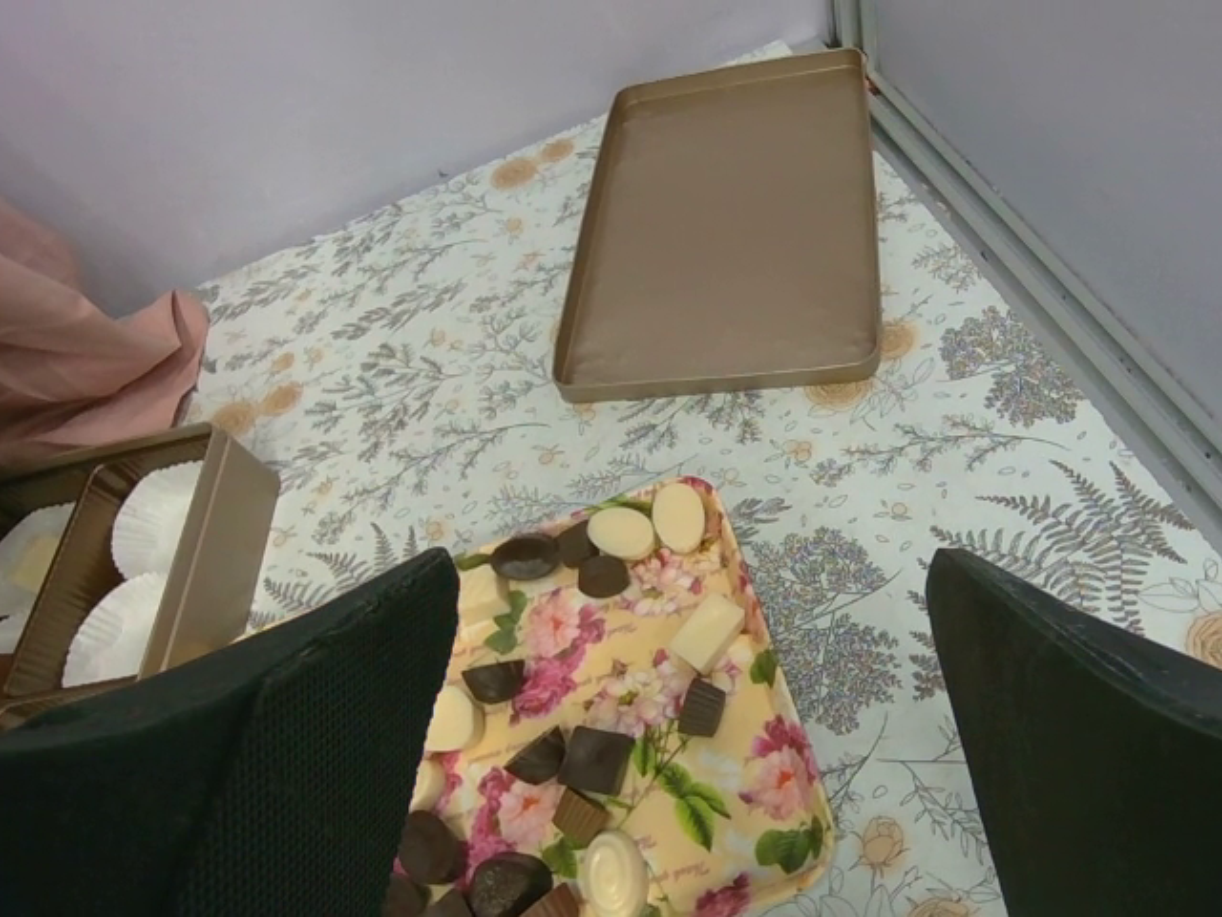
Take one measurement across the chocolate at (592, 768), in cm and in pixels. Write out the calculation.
Real span: about 2.6 cm
Edges: (587, 790), (603, 731)
Span in pixels = sqrt((603 - 587)^2 + (790 - 731)^2) = 61 px
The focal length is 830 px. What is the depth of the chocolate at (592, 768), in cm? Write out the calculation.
Distance = focal length * real span / span in pixels = 830 * 2.6 / 61 = 35.4 cm
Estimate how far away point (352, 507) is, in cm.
51.4
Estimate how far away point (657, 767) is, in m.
0.38
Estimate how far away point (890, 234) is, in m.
0.54
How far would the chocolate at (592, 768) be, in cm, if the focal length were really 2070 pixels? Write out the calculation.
Distance = focal length * real span / span in pixels = 2070 * 2.6 / 61 = 88.2 cm
